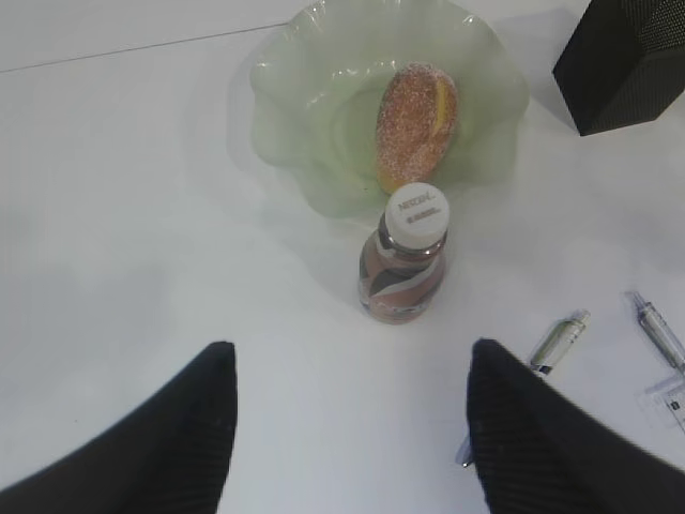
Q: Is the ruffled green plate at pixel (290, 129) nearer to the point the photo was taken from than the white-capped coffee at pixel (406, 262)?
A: no
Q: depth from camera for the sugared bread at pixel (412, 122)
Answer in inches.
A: 15.6
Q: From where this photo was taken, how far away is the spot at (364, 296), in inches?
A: 14.6
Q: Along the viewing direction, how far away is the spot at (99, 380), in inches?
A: 15.4
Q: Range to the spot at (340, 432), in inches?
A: 14.9
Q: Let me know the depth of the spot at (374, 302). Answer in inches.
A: 14.2
